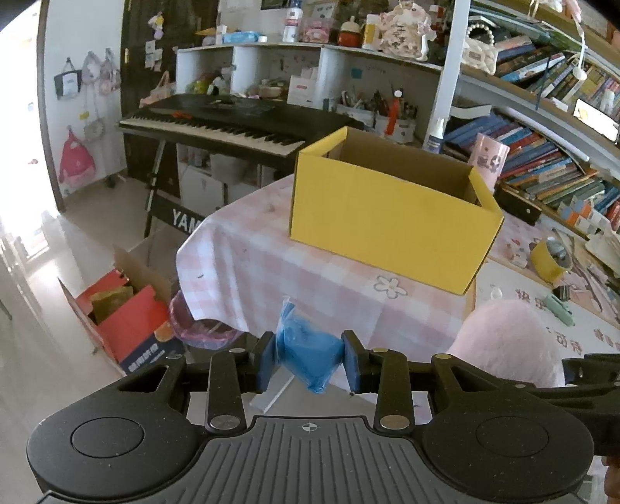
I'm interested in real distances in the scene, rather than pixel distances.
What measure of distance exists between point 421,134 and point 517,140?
15.09 inches

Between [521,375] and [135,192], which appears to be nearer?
[521,375]

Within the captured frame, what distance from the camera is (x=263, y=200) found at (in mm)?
456

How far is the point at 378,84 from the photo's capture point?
929 millimetres

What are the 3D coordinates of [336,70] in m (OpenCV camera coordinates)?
(0.091, -0.717, 0.875)

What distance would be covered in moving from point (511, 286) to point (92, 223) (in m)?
2.234

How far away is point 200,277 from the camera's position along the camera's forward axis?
1.511 ft

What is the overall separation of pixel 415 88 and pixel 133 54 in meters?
2.068

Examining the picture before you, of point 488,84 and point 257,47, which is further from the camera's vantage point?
point 257,47

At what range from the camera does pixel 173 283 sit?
826 millimetres

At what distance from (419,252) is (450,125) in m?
0.662

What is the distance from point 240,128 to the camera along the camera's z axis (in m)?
0.753

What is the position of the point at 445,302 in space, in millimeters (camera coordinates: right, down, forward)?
(161, 43, 322)

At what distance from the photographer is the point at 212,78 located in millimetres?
1108

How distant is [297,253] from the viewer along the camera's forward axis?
14.11 inches

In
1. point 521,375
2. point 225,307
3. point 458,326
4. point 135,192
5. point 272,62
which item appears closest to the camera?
point 521,375

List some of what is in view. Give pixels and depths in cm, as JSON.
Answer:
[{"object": "small blue plastic pouch", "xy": [308, 355], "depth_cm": 13.3}]

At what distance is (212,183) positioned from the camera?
1.290m
